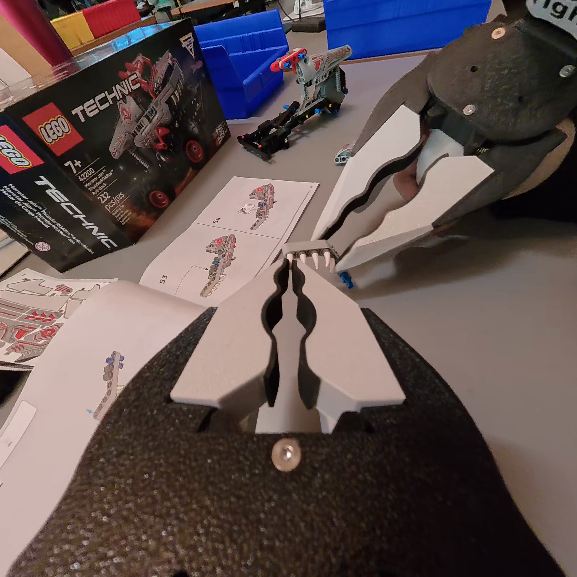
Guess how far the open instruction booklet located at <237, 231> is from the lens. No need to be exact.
~0.27 m
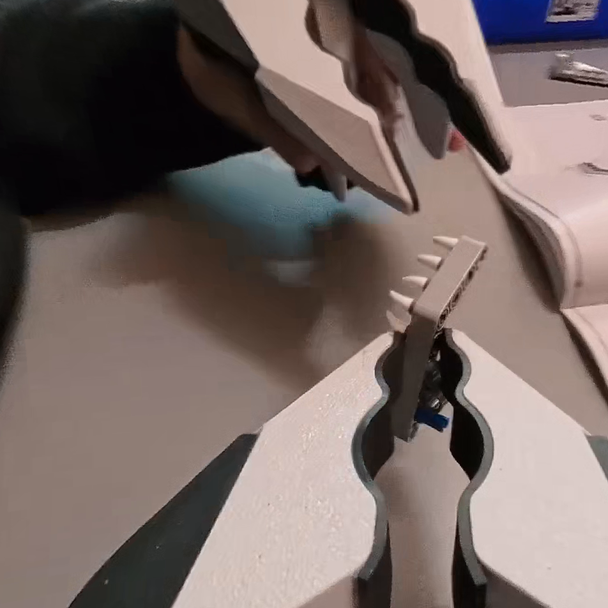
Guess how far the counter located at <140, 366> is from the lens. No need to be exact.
~0.24 m
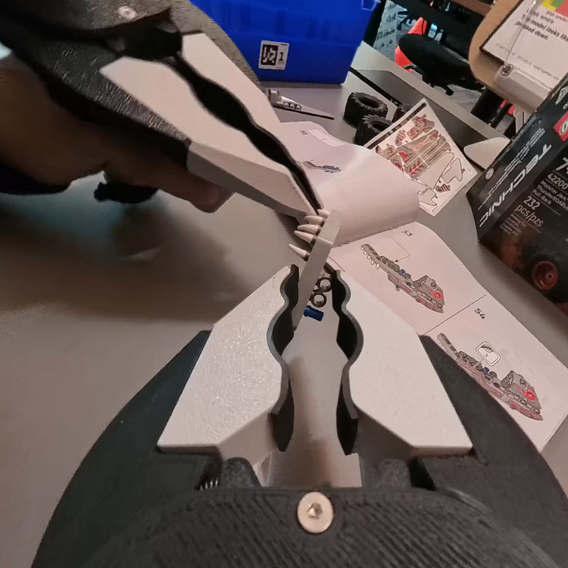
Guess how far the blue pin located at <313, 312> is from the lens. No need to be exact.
~0.15 m
